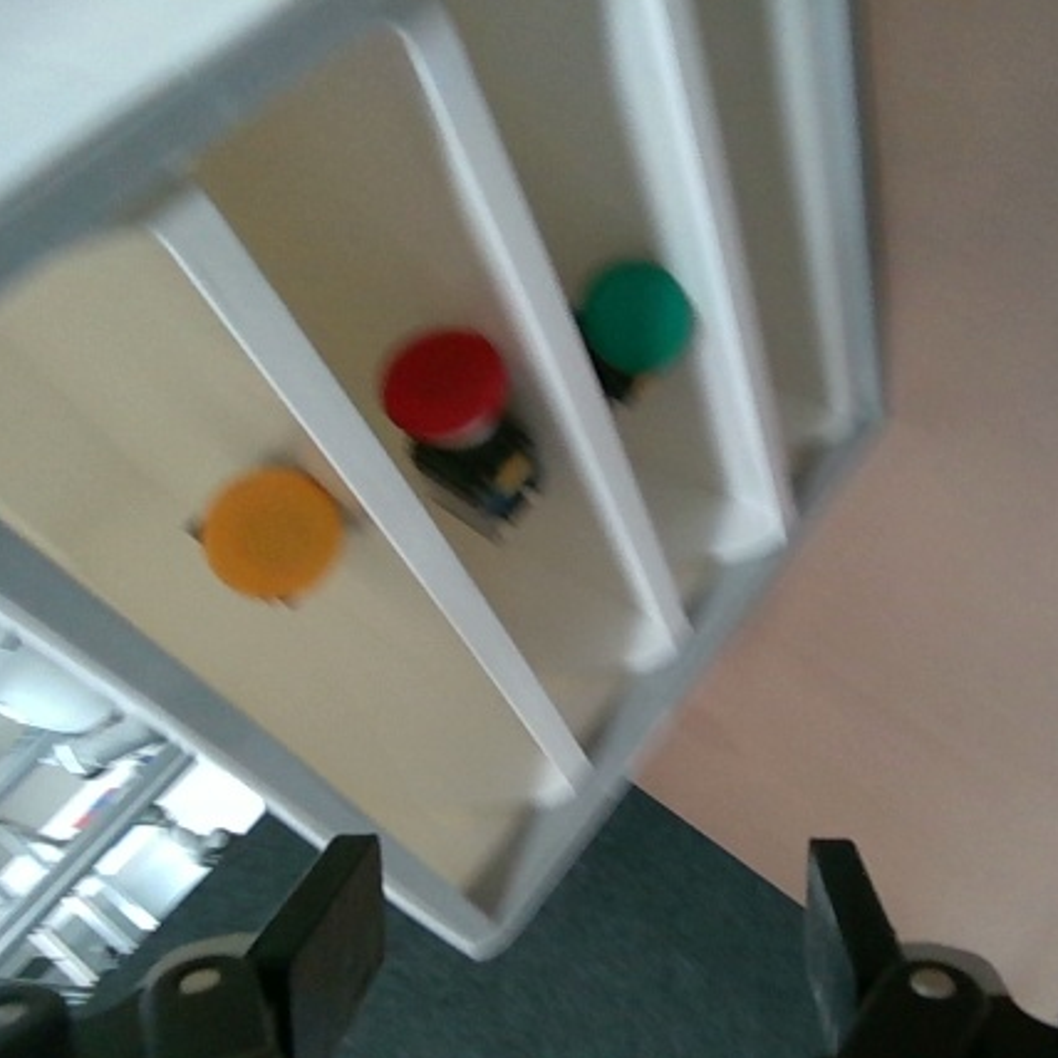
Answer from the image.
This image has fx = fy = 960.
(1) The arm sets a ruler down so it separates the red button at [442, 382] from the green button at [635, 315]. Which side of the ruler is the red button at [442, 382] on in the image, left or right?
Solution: Left
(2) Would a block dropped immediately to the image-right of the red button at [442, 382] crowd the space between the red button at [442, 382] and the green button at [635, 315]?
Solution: Yes
